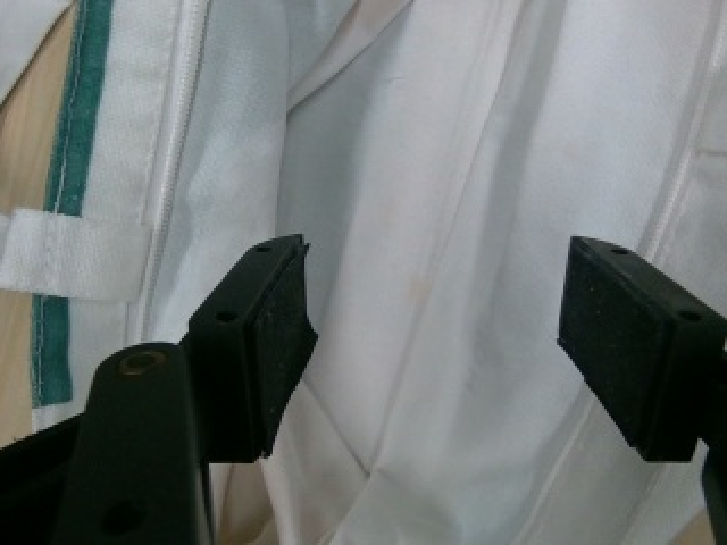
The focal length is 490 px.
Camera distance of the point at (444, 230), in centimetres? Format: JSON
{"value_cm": 19.5}
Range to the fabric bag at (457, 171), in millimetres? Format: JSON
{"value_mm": 193}
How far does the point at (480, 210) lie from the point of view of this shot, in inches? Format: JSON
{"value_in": 7.4}
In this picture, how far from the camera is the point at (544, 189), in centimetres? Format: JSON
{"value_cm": 15.5}
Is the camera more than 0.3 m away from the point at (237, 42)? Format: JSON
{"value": false}
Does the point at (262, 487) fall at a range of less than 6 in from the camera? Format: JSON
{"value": false}
